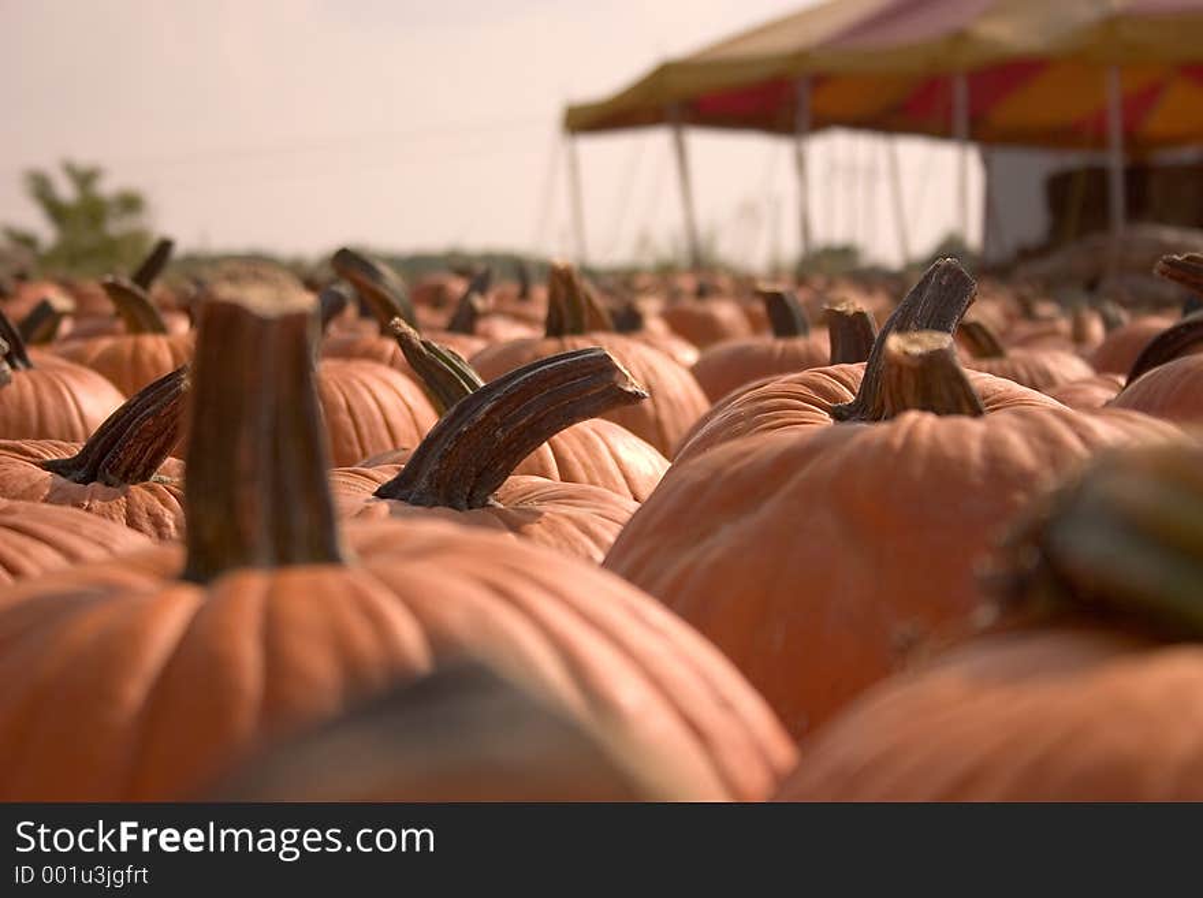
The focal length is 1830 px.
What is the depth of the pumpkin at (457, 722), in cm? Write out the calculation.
Edges: (212, 790), (652, 793)
True span ~ 30.3 cm
Span in pixels = sqrt((652 - 212)**2 + (793 - 790)**2) = 440 px
Depth = focal length * true span / span in pixels = 1830 * 30.3 / 440 = 126.0 cm
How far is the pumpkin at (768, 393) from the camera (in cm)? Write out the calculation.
Edges: (679, 463), (863, 306)
True span ~ 47.9 cm
Span in pixels = sqrt((863 - 679)**2 + (463 - 306)**2) = 242 px
Depth = focal length * true span / span in pixels = 1830 * 47.9 / 242 = 362.2 cm
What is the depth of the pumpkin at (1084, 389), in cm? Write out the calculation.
Edges: (1048, 394), (1119, 378)
True span ~ 17.2 cm
Span in pixels = sqrt((1119 - 1048)**2 + (394 - 378)**2) = 73 px
Depth = focal length * true span / span in pixels = 1830 * 17.2 / 73 = 431.2 cm
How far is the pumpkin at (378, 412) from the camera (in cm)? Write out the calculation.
Edges: (323, 414), (437, 414)
True span ~ 29.2 cm
Span in pixels = 437 - 323 = 114 px
Depth = focal length * true span / span in pixels = 1830 * 29.2 / 114 = 468.7 cm
